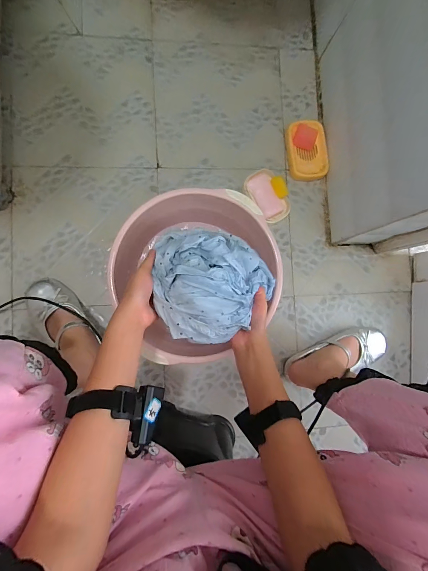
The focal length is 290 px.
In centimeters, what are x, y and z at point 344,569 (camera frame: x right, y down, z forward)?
(10.7, 23.2, 23.4)

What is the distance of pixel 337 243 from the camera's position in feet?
2.18

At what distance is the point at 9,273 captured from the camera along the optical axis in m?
0.59

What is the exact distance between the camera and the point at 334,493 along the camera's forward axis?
0.31 metres

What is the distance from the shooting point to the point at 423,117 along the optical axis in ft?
1.35

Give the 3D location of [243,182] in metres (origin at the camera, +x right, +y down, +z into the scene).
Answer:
(0.067, -0.238, 0.658)

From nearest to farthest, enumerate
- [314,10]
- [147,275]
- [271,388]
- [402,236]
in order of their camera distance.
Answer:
[271,388], [147,275], [402,236], [314,10]

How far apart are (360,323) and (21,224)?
780 millimetres

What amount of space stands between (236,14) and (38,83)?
1.535 ft

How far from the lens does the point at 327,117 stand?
664 millimetres

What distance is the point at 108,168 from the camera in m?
0.62

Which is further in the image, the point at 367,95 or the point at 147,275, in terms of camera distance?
the point at 367,95

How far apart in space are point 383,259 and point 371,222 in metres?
0.20

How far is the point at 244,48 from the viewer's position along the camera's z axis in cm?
66.2

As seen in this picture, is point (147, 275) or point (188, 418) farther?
point (188, 418)

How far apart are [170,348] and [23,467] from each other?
0.31m

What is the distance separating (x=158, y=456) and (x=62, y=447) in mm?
165

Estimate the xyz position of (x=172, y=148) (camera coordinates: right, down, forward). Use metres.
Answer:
(-0.094, -0.308, 0.645)

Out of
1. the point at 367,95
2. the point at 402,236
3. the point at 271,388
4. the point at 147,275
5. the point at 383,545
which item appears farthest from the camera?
the point at 402,236

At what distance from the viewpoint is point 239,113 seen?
0.66 meters

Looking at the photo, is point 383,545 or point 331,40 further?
point 331,40

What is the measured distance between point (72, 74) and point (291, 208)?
566 millimetres

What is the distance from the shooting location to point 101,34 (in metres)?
0.63
